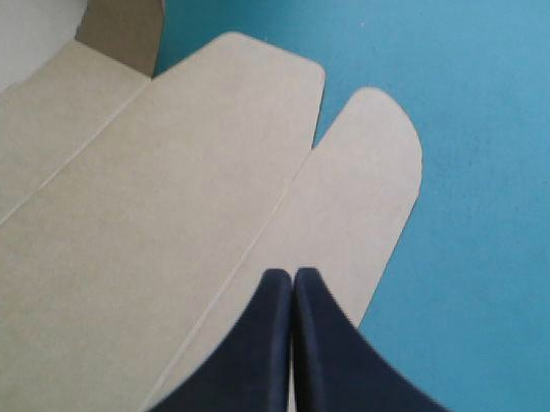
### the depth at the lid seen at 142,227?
40.3 cm

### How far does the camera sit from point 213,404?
7.0 cm

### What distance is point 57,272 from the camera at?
38.1 cm

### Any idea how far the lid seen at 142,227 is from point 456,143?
28.8 cm

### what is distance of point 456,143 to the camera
46.1 cm

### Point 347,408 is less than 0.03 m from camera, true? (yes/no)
no

